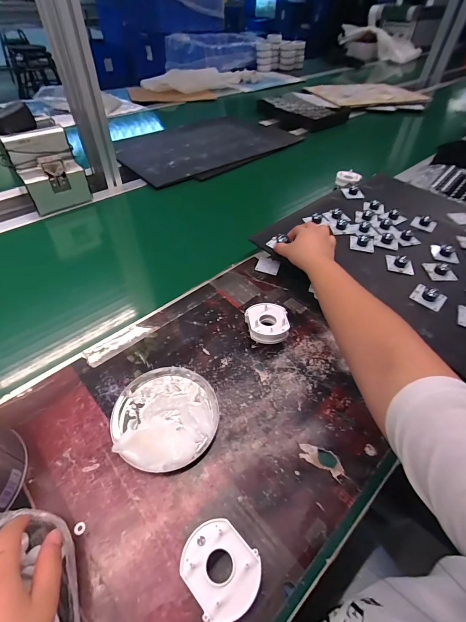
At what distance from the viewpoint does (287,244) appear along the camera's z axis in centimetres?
52.4

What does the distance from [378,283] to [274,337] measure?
0.734ft

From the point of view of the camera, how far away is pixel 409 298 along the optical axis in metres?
0.489

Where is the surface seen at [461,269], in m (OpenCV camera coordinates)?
(0.436, -0.078, 0.580)

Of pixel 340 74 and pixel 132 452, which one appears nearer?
pixel 132 452

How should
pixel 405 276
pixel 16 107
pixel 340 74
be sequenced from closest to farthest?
1. pixel 405 276
2. pixel 16 107
3. pixel 340 74

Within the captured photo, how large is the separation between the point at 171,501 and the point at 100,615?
0.101 meters

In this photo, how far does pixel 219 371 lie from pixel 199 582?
0.225 metres

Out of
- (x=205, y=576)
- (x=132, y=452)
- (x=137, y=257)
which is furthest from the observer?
(x=137, y=257)

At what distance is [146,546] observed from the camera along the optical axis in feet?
0.982

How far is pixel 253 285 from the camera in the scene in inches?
21.85

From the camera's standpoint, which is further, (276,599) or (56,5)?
(56,5)

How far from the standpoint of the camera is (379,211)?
2.204 feet

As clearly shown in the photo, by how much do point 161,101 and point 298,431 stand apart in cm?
160.6

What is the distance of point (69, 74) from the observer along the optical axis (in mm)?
647

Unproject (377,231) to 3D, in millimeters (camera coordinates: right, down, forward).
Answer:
(294, -161, 620)

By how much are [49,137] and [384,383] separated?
787mm

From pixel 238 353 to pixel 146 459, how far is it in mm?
186

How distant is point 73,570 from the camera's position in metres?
0.274

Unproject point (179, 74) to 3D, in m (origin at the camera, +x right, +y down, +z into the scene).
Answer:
(-0.264, -1.173, 1.507)

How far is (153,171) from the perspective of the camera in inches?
32.18

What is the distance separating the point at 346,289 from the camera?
391mm

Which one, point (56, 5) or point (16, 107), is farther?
point (16, 107)
